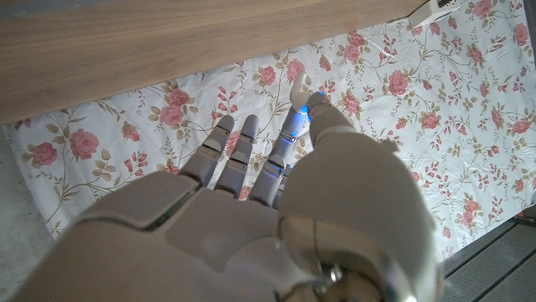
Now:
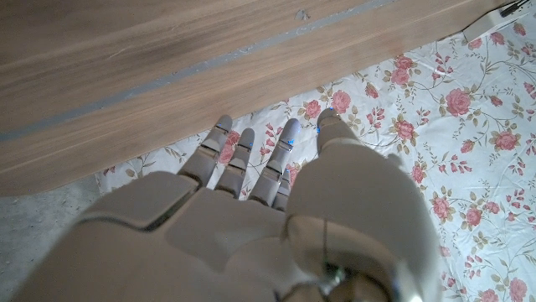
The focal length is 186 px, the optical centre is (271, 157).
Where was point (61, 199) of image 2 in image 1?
out of view
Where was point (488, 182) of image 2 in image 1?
[413, 155]
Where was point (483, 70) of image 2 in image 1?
[421, 55]
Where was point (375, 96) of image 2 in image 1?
[328, 68]
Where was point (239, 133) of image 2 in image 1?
[188, 94]
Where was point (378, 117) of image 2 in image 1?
[329, 90]
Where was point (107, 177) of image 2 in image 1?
[21, 132]
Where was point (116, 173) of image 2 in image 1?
[33, 128]
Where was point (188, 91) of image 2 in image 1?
[110, 25]
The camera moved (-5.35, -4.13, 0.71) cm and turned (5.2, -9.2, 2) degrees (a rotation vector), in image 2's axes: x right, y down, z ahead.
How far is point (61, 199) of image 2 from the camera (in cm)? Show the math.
Match in image 1: out of view, so can't triangulate
Depth ≈ 50.2 cm
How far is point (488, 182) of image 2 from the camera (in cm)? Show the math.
Match in image 1: (413, 155)
Lens distortion: small
Without the rotation = (413, 155) rotated by (-5.2, 9.2, -2) degrees = (468, 167)
Disparity in x = 468 - 488 = -20 px
Pixels from centre = 468 - 271 = 197 px
Depth = (focal length × move right - pixels from centre × move ahead) / disparity = (186 × (-5.35) - 197 × 0.71) / (-20) = (-995.1 - 139.87) / (-20) = -1134.97 / (-20) = 56.7 cm
